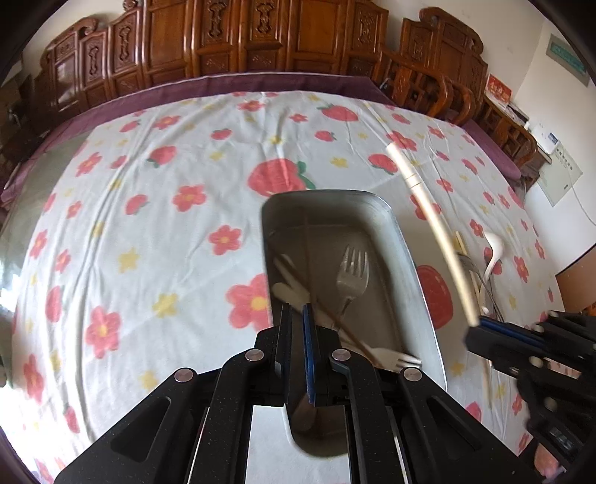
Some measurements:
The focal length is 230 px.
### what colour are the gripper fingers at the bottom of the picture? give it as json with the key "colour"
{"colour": "black"}

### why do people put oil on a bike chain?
oil cuts down friction and helps keep the chain from rusting.

### How far does the spot seen at 428,209 lie from the point of view of this shot?
That's 10.5 centimeters.

### Give the 3D distance separating the spot seen at 428,209 and the spot seen at 395,357.
Looks like 13.6 centimeters.

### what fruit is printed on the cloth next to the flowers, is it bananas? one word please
strawberries

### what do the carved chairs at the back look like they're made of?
they look like they're made of wood.

